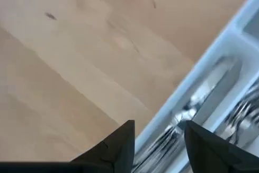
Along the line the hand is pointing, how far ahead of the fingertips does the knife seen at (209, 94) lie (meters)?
0.110m

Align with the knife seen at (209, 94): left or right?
right

